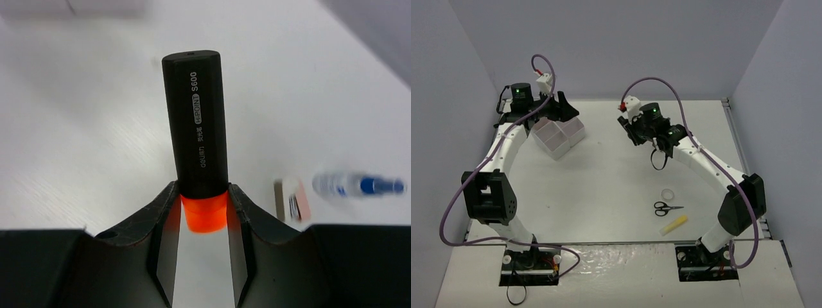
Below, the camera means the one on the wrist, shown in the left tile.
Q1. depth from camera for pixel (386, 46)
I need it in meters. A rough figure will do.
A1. around 0.42 meters

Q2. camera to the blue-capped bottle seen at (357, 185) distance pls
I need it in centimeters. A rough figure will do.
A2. around 30 centimeters

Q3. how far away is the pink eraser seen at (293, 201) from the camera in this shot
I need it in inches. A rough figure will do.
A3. around 14 inches

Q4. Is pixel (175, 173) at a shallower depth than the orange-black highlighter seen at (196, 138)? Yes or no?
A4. no

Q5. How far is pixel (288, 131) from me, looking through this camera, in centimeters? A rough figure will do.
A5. around 38 centimeters

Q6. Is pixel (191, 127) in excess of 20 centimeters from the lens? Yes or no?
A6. no

